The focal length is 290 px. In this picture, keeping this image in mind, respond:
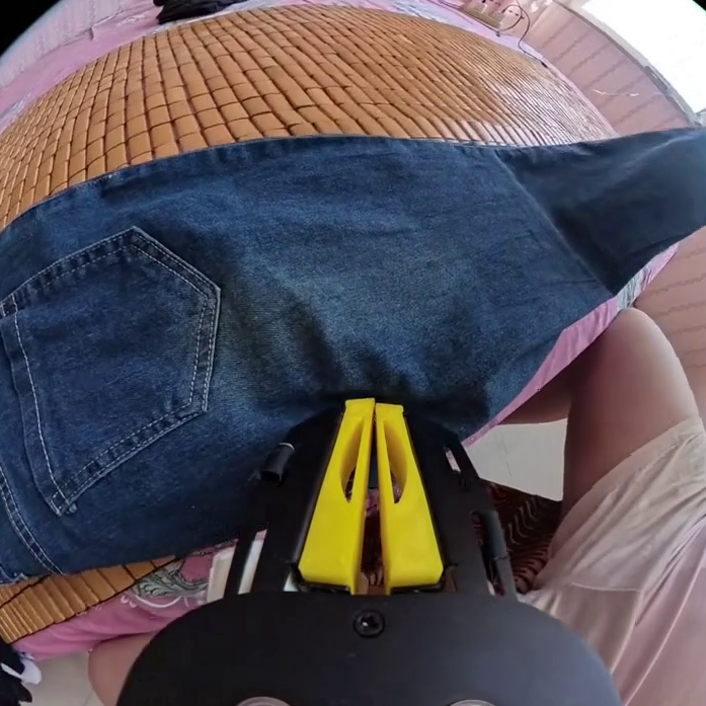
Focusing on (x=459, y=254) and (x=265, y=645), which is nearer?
(x=265, y=645)

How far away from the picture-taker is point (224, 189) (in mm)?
170

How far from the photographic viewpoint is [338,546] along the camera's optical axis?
0.196 ft

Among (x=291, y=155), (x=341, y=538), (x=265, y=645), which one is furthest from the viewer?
(x=291, y=155)

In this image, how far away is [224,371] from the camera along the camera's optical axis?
0.506 feet

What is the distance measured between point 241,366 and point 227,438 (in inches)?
1.61

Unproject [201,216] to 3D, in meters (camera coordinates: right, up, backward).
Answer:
(-0.097, 0.089, -0.160)

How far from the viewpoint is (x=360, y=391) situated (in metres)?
0.167

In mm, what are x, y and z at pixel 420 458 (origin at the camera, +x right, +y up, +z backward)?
(22, -34, -86)

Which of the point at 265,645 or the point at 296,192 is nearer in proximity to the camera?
the point at 265,645

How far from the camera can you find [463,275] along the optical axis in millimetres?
217

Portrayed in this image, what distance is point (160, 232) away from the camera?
0.499ft

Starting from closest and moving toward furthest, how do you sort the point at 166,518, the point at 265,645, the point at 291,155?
1. the point at 265,645
2. the point at 166,518
3. the point at 291,155

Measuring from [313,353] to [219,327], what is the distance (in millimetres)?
58

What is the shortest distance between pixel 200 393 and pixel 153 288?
2.82 inches

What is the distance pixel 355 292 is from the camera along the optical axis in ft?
0.602

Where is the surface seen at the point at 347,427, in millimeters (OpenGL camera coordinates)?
(-2, -27, -102)

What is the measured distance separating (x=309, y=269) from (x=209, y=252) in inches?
2.49

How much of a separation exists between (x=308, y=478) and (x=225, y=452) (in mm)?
89

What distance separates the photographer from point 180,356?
0.150 metres

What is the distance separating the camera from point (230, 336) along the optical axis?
0.158m

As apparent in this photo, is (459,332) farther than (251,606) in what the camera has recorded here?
Yes

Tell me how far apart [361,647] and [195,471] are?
137 mm
